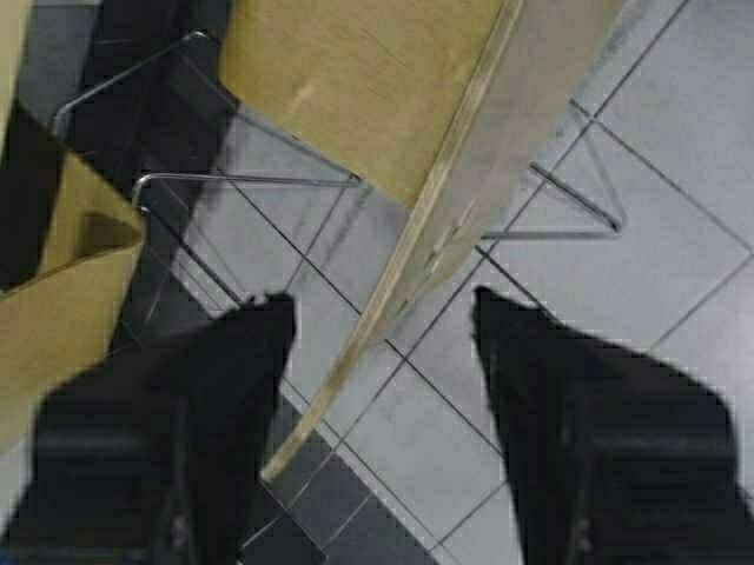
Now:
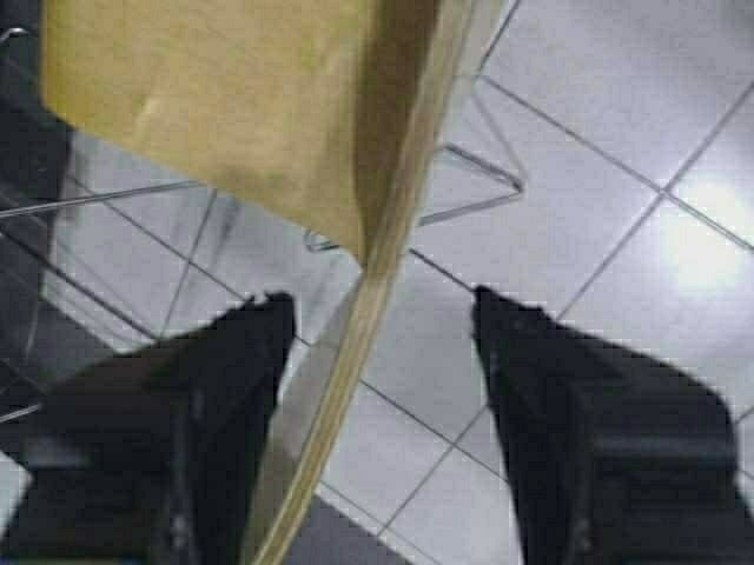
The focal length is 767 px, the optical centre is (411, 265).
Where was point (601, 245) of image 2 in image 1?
[687, 295]
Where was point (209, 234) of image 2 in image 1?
[325, 236]
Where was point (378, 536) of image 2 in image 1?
[430, 552]
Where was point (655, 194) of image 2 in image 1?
[747, 253]
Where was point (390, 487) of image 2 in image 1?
[449, 504]
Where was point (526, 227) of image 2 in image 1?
[617, 268]
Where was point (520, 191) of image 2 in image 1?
[616, 231]
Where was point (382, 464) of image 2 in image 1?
[445, 479]
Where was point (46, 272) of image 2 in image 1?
[179, 250]
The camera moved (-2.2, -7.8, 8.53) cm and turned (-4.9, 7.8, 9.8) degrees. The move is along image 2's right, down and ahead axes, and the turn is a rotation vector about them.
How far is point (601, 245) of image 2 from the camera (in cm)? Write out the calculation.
Match in image 1: (687, 295)
Lens distortion: small
Corrected for the turn = (687, 295) rotated by (4.9, -7.8, -9.8) degrees = (570, 193)
Shift in y = 193 - 245 = -52 px
Pixels from centre = 193 - 265 = -72 px
Depth = (focal length × move down - pixels from centre × move ahead) / shift = (767 × (-7.8) - (-72) × 8.53) / (-52) = (-5982.6 - (-614.16)) / (-52) = -5368.44 / (-52) = 103.2 cm
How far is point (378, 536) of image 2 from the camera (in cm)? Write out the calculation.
Match in image 1: (430, 552)
Lens distortion: small
Corrected for the turn = (430, 552) rotated by (4.9, -7.8, -9.8) degrees = (369, 482)
Shift in y = 482 - 536 = -54 px
Pixels from centre = 482 - 265 = 217 px
Depth = (focal length × move down - pixels from centre × move ahead) / shift = (767 × (-7.8) - 217 × 8.53) / (-54) = (-5982.6 - 1851.01) / (-54) = -7833.61 / (-54) = 145.1 cm
